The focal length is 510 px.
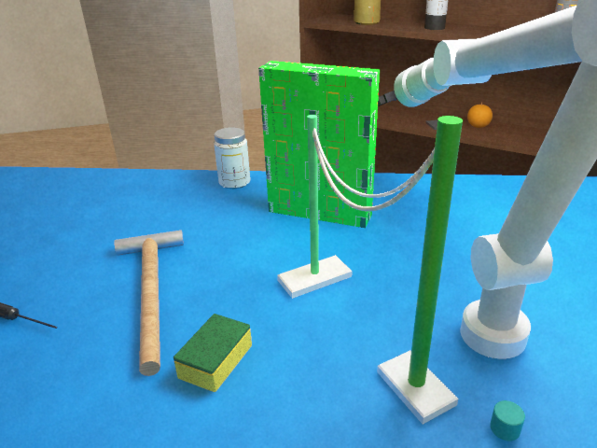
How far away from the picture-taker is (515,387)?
603 millimetres

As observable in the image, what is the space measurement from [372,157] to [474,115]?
78.7 cm

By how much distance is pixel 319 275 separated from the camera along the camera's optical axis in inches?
30.94

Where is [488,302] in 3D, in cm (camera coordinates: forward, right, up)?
(63.0, 24.1, -10.0)

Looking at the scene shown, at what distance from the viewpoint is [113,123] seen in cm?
227.9

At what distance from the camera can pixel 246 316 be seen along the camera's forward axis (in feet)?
2.407

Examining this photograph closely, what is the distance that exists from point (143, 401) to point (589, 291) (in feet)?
2.145

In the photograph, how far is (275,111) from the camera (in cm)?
87.7

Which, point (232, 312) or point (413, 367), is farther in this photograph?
point (232, 312)

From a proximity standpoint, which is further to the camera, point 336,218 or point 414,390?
point 336,218

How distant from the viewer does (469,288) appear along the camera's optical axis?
76.8cm

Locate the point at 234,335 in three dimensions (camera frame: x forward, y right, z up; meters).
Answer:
(0.648, -0.081, -0.141)

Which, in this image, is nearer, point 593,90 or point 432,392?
point 593,90

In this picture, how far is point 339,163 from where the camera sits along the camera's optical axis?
0.883 meters

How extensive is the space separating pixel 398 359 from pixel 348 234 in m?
0.322

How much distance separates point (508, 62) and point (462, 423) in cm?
41.9

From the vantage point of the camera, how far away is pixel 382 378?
2.040ft
